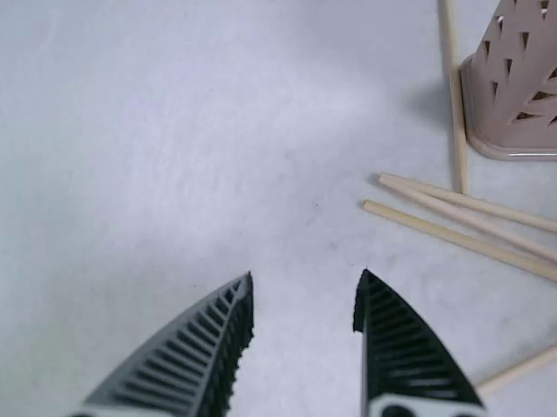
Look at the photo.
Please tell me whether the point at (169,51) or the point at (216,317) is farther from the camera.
the point at (169,51)
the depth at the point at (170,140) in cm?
20 cm
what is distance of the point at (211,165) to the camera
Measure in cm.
20 cm
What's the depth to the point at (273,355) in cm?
18 cm
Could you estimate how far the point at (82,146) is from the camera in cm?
20 cm
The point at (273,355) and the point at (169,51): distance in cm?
16 cm
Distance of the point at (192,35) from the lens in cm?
22 cm
